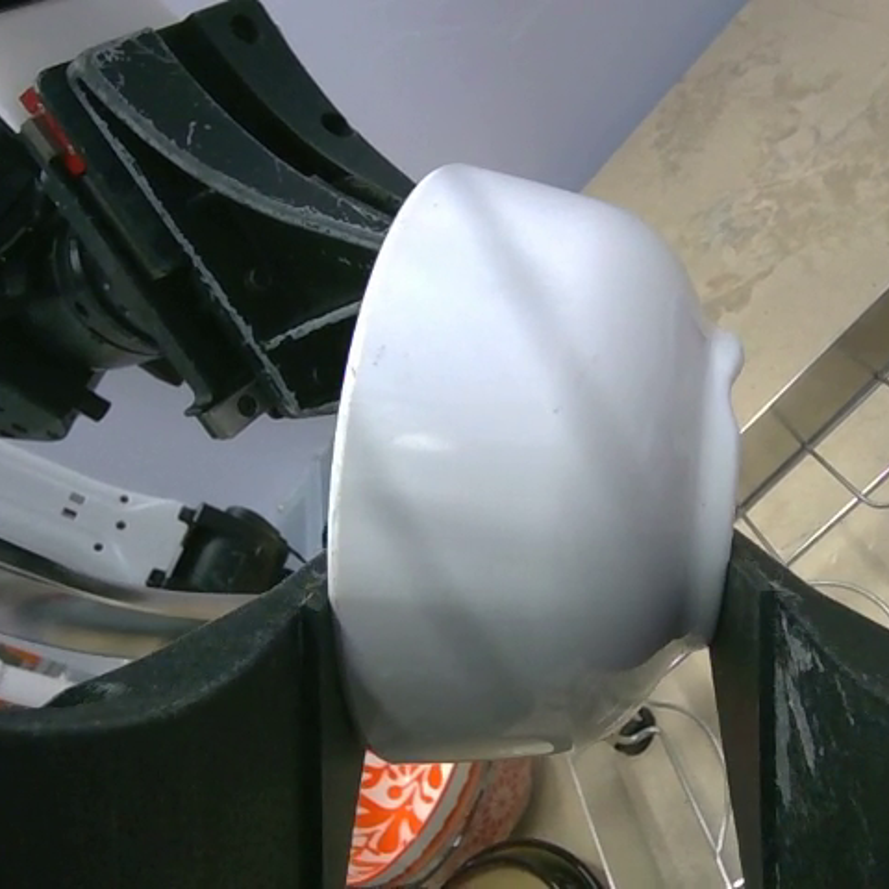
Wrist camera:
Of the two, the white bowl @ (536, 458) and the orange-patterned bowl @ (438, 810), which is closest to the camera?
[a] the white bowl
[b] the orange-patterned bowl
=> a
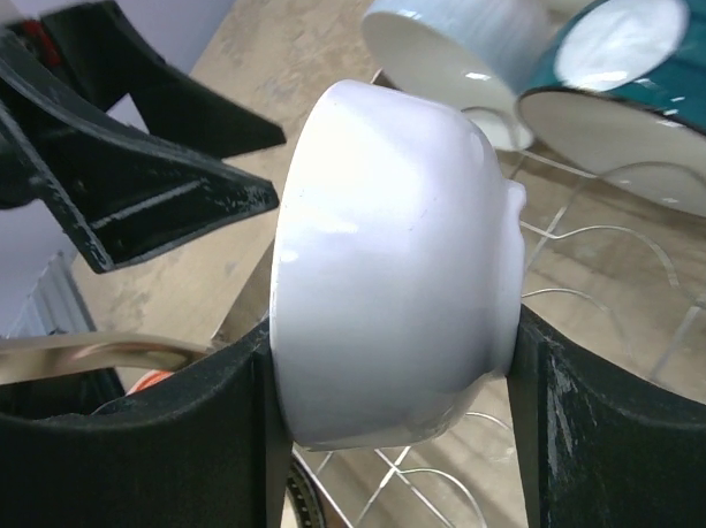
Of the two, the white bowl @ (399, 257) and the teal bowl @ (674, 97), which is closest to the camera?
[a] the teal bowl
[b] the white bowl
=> b
